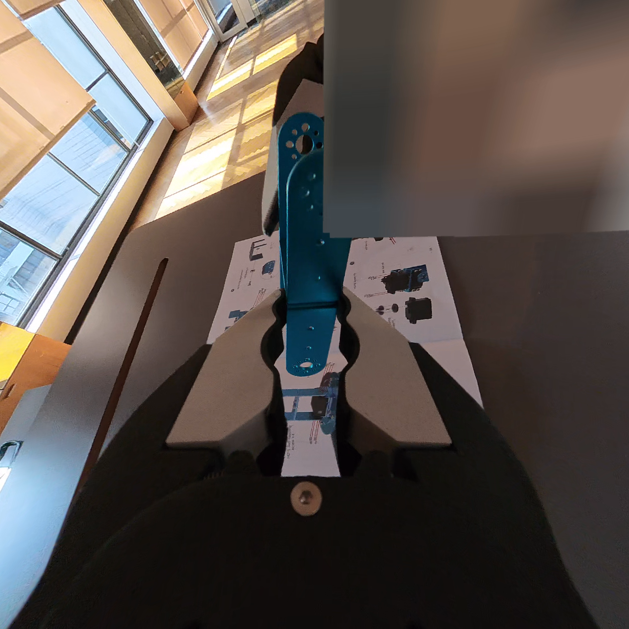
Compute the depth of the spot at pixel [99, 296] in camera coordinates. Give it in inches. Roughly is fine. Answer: 21 inches
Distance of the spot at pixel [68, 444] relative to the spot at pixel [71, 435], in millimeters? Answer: 11 millimeters
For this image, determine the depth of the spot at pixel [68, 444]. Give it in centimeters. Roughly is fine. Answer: 35 centimeters
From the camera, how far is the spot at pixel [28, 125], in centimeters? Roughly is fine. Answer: 291 centimeters
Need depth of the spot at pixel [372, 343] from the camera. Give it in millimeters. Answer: 94 millimeters
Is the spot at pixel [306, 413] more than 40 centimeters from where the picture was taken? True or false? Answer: False
